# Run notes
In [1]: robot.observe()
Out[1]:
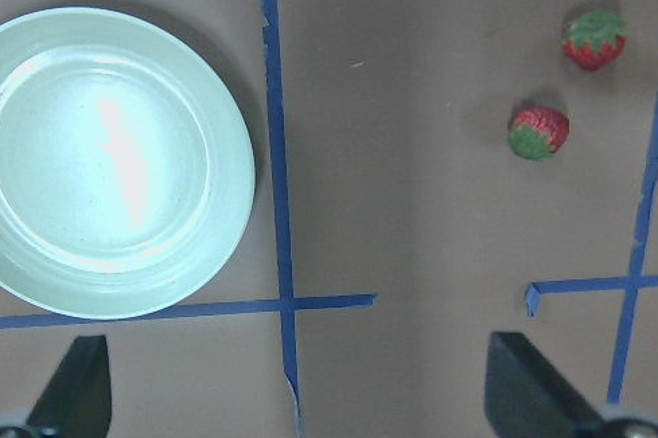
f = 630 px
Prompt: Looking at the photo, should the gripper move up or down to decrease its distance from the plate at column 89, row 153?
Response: Up.

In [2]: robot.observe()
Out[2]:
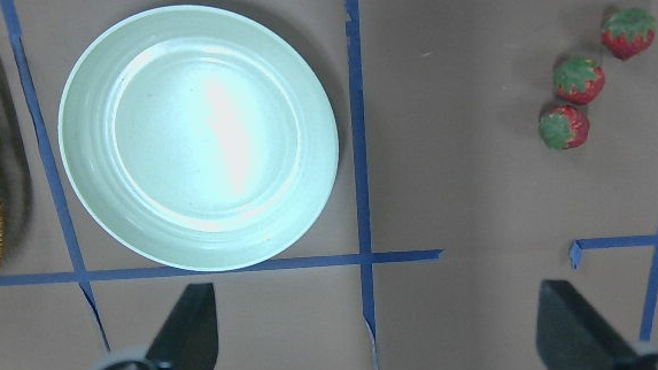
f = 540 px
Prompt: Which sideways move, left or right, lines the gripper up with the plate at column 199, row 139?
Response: Left.

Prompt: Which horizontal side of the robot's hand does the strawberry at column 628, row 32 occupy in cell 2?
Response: Right.

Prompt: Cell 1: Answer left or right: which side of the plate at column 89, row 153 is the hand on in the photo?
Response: Right.

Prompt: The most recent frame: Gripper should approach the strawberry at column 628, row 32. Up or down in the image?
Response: Up.

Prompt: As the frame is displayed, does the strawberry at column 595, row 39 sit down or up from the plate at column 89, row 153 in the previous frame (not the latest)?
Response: Up.

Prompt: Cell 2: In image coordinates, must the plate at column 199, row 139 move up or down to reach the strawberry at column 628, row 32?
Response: Up.

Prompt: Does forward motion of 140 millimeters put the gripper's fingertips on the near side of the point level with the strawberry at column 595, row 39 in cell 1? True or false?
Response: True.

